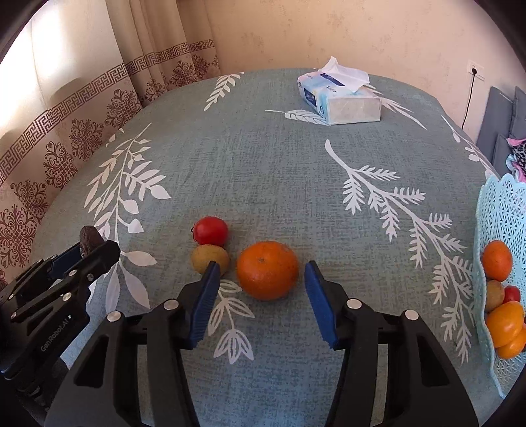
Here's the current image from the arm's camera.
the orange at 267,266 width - 1.5 in
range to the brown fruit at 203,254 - 5.3 in
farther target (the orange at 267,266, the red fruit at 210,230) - the red fruit
